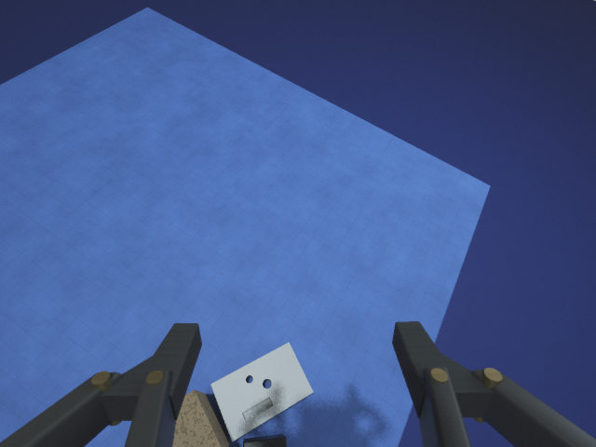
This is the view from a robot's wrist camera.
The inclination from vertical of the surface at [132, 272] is 90 degrees.
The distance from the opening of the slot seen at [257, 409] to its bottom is 0.9 centimetres.
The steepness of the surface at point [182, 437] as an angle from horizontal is 0 degrees.
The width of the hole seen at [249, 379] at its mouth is 0.9 centimetres.
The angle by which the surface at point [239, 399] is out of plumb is 90 degrees.
